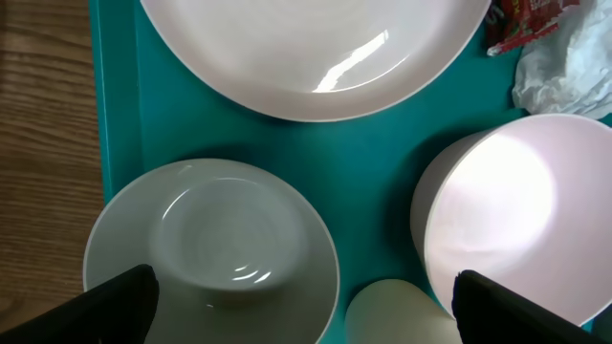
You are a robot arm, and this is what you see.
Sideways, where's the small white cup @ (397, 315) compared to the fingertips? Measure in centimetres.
4.7 cm right.
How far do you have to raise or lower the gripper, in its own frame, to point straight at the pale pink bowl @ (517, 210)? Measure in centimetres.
The up/down move of the end effector in its own frame that lines it up with the pale pink bowl @ (517, 210) is 3.7 cm down.
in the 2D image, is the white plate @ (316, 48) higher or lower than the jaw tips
In the 2D image, the white plate @ (316, 48) appears higher than the jaw tips.
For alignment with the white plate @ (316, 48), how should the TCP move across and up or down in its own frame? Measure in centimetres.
The sideways and vertical offset from the gripper's axis to the white plate @ (316, 48) is 0.6 cm right and 5.9 cm up.
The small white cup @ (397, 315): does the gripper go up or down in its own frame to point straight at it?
To aim directly at the small white cup @ (397, 315), the end effector must shift, in its own frame, down.
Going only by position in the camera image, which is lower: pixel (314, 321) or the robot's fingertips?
In the camera image, pixel (314, 321) appears lower than the robot's fingertips.
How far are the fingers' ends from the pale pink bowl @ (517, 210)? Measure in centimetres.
The fingertips are 17.1 cm from the pale pink bowl @ (517, 210).
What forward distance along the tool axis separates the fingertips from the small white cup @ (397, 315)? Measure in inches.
1.6 in from the fingertips.
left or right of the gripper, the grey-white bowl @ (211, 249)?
I'm going with left.
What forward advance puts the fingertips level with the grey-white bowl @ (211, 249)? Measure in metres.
Estimated 0.078 m.
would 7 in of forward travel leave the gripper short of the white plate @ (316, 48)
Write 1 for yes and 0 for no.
0
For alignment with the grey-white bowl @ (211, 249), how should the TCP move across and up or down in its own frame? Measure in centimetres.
To center the grey-white bowl @ (211, 249) on the tool axis, the gripper moves 5.7 cm left and 5.3 cm down.
